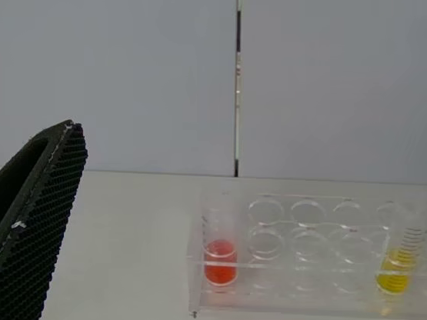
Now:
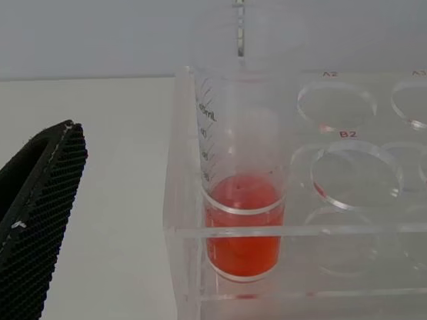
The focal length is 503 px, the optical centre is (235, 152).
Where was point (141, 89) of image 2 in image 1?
[180, 180]
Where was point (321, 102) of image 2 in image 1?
[276, 198]
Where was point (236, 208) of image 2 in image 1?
[215, 254]
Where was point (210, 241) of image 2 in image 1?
[205, 266]
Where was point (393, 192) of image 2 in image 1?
[298, 250]
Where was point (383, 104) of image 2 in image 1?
[309, 201]
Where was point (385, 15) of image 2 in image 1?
[318, 150]
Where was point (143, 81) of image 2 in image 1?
[182, 175]
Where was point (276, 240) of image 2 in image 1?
[234, 268]
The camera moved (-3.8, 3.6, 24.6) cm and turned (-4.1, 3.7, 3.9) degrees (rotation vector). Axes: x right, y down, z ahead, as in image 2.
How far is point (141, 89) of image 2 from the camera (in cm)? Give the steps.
Match in image 1: (180, 180)
Lens distortion: small
Without the rotation = (180, 180) rotated by (4.1, -3.7, -3.9) degrees = (148, 149)
Shift in y = 149 - 89 = 60 px
Pixels from centre = 149 - 152 = -3 px
Depth = (focal length · move down - pixels from centre · move ahead) / shift = (503 · 3.6 - (-3) · 24.6) / 60 = (1810.8 - (-73.8)) / 60 = 1884.6 / 60 = 31.4 cm
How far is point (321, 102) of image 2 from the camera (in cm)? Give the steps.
Match in image 1: (276, 198)
Lens distortion: small
Without the rotation = (276, 198) rotated by (4.1, -3.7, -3.9) degrees = (245, 160)
Shift in x = 245 - 321 = -76 px
Pixels from centre = 245 - 235 = 10 px
Depth = (focal length · move right - pixels from centre · move ahead) / shift = (503 · (-3.8) - 10 · 24.6) / (-76) = (-1911.4 - 246) / (-76) = -2157.4 / (-76) = 28.4 cm
